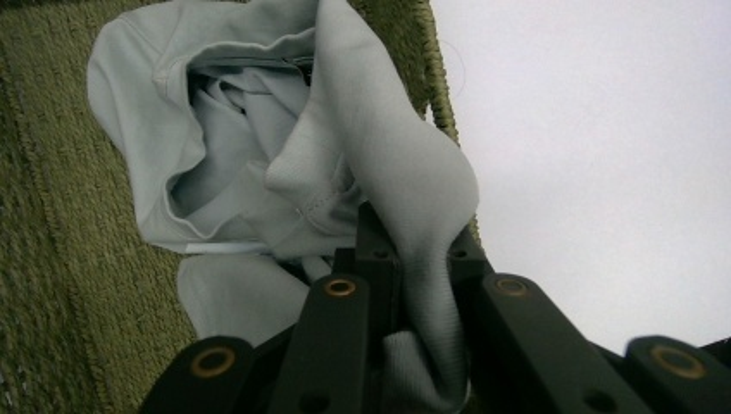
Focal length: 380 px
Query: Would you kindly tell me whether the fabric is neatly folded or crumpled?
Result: Crumpled, not neatly folded
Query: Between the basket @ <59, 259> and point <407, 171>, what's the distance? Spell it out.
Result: twenty-seven centimetres
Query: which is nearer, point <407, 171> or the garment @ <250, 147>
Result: point <407, 171>
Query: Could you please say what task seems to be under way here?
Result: Picking up a piece of clothing
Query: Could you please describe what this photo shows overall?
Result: A black two-sided gripper reaches in from the bottom of the view and holds part of a pale grey garment. The rest of the fabric lies crumpled on a green woven surface that looks like a basket. A plain white surface fills the right side.
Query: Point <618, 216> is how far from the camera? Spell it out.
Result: thirty-one centimetres
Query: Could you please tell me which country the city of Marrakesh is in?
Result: Marrakesh is in Morocco.
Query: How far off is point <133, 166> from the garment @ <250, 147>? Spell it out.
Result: seven centimetres
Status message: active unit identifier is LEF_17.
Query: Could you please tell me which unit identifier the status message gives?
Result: The status message gives the unit identifier as LEF_17.
